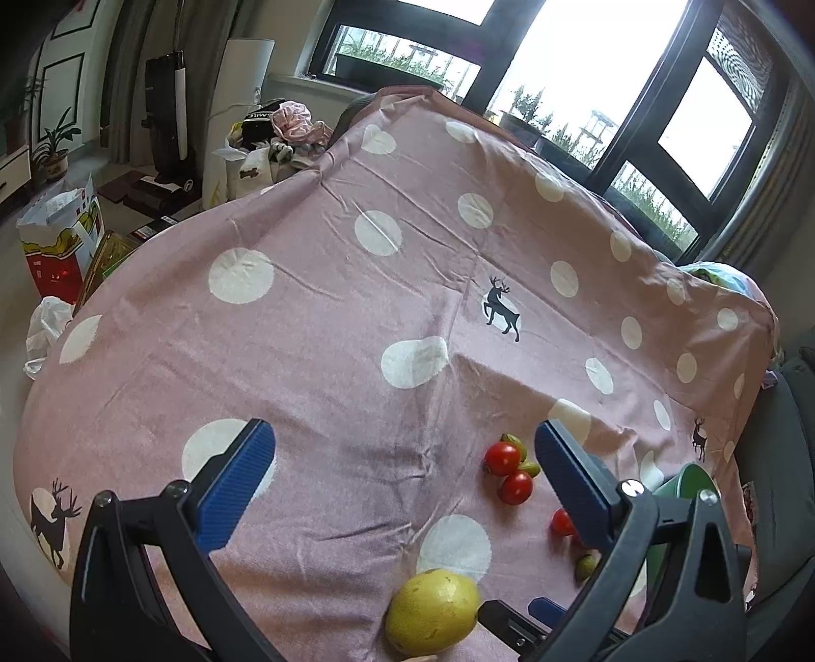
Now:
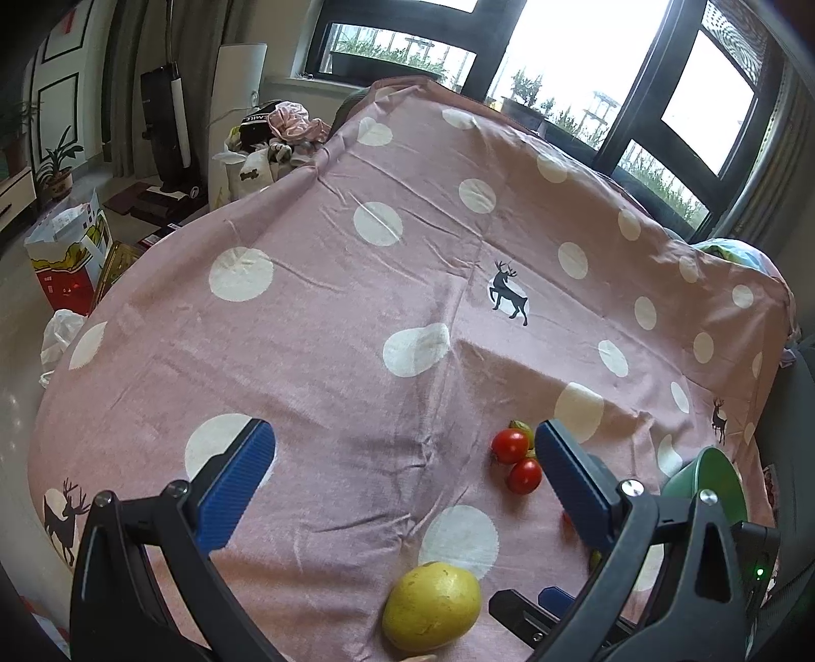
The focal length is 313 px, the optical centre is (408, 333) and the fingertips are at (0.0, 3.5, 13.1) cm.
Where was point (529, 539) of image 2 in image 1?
[520, 548]
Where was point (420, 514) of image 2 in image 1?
[420, 523]
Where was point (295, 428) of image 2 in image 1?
[295, 436]
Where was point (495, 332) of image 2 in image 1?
[489, 347]
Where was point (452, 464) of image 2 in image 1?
[448, 475]
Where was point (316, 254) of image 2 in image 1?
[317, 260]
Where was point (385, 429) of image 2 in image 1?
[386, 439]
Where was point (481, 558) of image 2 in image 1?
[475, 566]
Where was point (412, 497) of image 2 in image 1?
[413, 507]
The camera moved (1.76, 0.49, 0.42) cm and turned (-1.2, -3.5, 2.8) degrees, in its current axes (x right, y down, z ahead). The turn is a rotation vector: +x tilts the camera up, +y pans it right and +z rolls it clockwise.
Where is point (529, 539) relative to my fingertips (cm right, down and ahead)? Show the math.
Same point in image 1: (520, 548)
Lens distortion: too large to triangulate
Depth by eye ~ 20.3 cm
Right of the camera ~ 10.0 cm
Down from the camera ~ 17.0 cm
From the fingertips = (right, down, depth) - fingertips = (10.0, 17.0, 20.3) - (0.0, 3.5, 13.1) = (10.0, 13.5, 7.2) cm
Between the fingers? no
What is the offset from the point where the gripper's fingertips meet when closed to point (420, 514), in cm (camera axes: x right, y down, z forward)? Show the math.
Same point in image 1: (420, 523)
Lens distortion: significant, but it mostly cancels in the depth
Corrected for the turn = (420, 523) rotated by (1.2, 3.5, -2.8) degrees = (448, 514)
Shift in x = 448 - 420 = 28 px
Pixels from centre = 448 - 408 = 40 px
Depth = (focal length * move right - pixels from centre * move ahead) / shift = (313 * 1.76 - 40 * 0.42) / 28 = (550.88 - 16.8) / 28 = 534.08 / 28 = 19.1 cm
Right of the camera ~ 0.9 cm
Down from the camera ~ 12.6 cm
From the fingertips = (right, down, depth) - fingertips = (0.9, 12.6, 19.1) - (0.0, 3.5, 13.1) = (0.9, 9.1, 6.0) cm
Between the fingers? no
